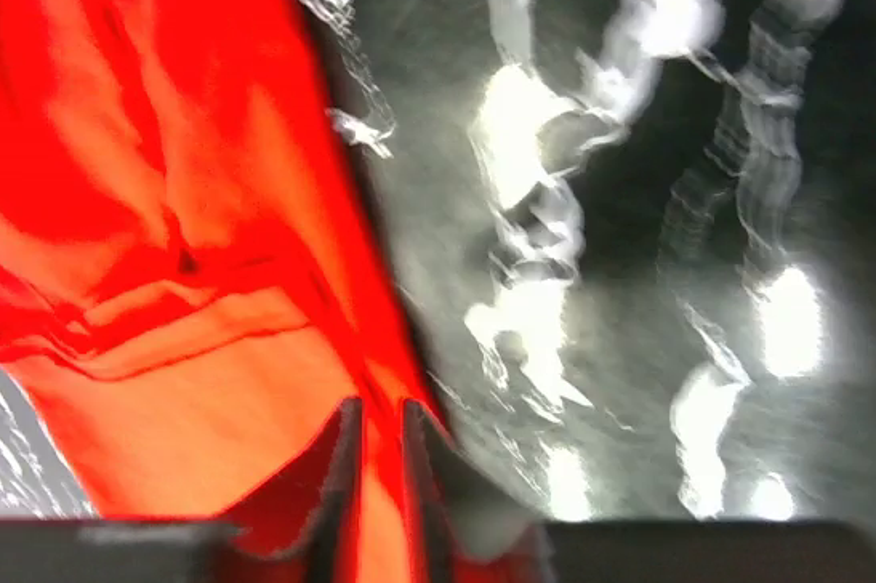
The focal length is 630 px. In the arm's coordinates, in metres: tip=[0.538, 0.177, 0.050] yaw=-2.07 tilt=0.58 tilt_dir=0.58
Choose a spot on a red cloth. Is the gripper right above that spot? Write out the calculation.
Red cloth: at (101, 136)
Spot straight below the gripper: (446, 334)
Gap right in the picture ~ -0.108 m
Gap up in the picture ~ 0.043 m
Picture right, in the arm's axes = (cos(yaw), sin(yaw)) = (cos(-2.07), sin(-2.07)) = (-0.479, -0.878)
Picture up, in the arm's axes = (-sin(yaw), cos(yaw)) = (0.878, -0.479)
Move = gap right * picture right + gap up * picture up = -0.108 * (-0.479, -0.878) + 0.043 * (0.878, -0.479) = (0.089, 0.074) m
Goal = tip + move = (0.538, 0.177) + (0.089, 0.074) = (0.627, 0.251) m
Distance to move = sqrt(0.089**2 + 0.074**2) = 0.116 m
Lined up (within 0.02 m)? 0.116 >= 0.02, so no
